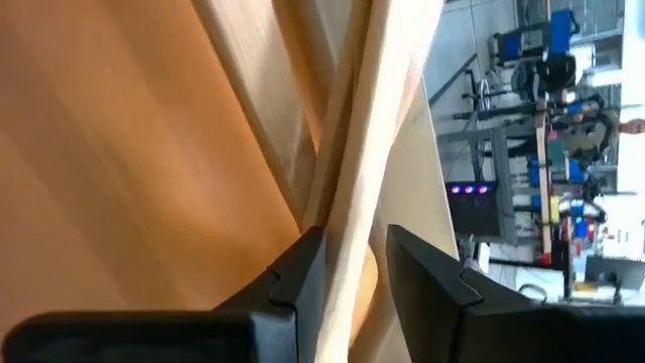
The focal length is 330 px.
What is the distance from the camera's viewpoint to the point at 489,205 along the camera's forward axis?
2916mm

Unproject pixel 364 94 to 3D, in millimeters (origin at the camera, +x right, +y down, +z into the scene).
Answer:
(10, -25, 94)

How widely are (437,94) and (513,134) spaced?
737 mm

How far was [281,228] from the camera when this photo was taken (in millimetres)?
169

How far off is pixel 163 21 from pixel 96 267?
90 mm

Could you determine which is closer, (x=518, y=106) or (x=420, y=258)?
(x=420, y=258)

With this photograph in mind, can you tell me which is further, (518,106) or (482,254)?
(482,254)

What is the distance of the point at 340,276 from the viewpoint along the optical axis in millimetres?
103

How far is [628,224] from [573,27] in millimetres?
2352

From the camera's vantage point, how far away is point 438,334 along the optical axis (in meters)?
0.067

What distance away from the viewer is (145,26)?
116 millimetres

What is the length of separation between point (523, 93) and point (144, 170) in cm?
457.3

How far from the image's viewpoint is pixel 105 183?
4.16 inches

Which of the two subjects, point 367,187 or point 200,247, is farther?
point 200,247

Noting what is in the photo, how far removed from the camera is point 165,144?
12.2cm

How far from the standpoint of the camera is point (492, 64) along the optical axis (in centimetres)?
455.7

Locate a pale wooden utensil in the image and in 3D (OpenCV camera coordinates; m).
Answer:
(353, 151), at (0.007, -0.008, 0.097)

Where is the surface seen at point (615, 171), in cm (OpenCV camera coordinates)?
(290.3, -8.5, 329.0)
